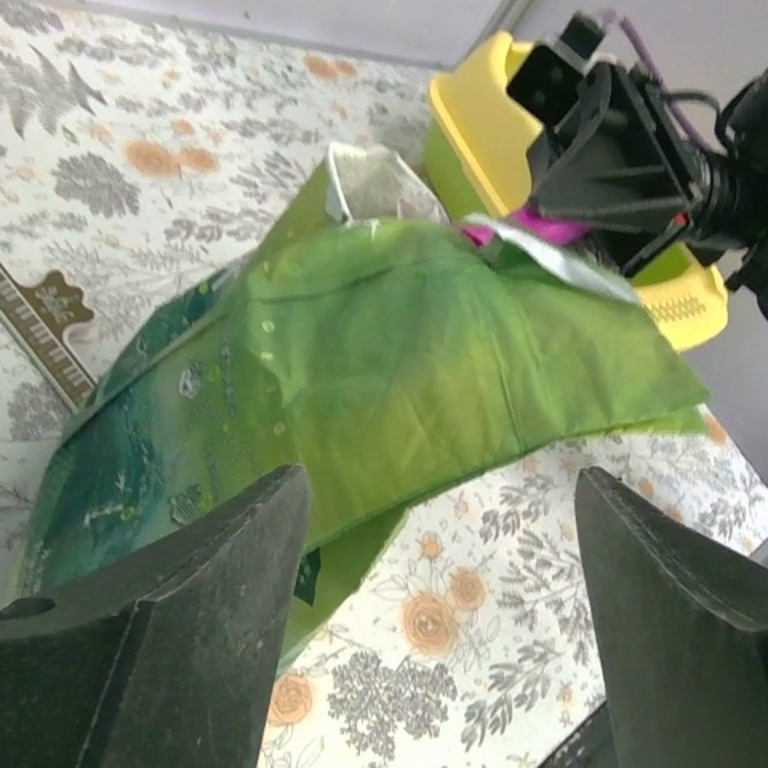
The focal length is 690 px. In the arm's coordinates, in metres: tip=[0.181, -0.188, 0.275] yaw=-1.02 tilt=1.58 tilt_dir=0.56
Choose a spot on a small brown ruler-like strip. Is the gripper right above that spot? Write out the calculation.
Small brown ruler-like strip: pixel (42, 311)
Going straight down, the gripper lands at: (162, 748)
Gap right in the image ≈ -0.132 m
Gap up in the image ≈ 0.216 m
Image right, in the arm's axes = (cos(yaw), sin(yaw)) = (cos(-1.02), sin(-1.02)) = (0.523, -0.852)
Image up, in the arm's axes = (-sin(yaw), cos(yaw)) = (0.852, 0.523)
Move = gap right · image right + gap up · image up = -0.132 · (0.523, -0.852) + 0.216 · (0.852, 0.523) = (0.115, 0.225) m
Target = tip + move = (0.181, -0.188) + (0.115, 0.225) = (0.296, 0.037) m
Length of the move = √(0.115² + 0.225²) = 0.253 m
Lined up (within 0.02 m)? 0.253 ≥ 0.02, so no
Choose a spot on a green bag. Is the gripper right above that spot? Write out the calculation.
Green bag: pixel (381, 356)
Going straight down, the gripper lands at: (162, 748)
Gap right in the image ≈ -0.005 m, after correcting for the viewing angle (in raw pixels, the point is right of the landing spot)
Gap up in the image ≈ 0.059 m
Image right, in the arm's axes = (cos(yaw), sin(yaw)) = (cos(-1.02), sin(-1.02)) = (0.523, -0.852)
Image up, in the arm's axes = (-sin(yaw), cos(yaw)) = (0.852, 0.523)
Move = gap right · image right + gap up · image up = -0.005 · (0.523, -0.852) + 0.059 · (0.852, 0.523) = (0.048, 0.035) m
Target = tip + move = (0.181, -0.188) + (0.048, 0.035) = (0.229, -0.153) m
Length of the move = √(0.048² + 0.035²) = 0.059 m
Lined up (within 0.02 m)? 0.059 ≥ 0.02, so no
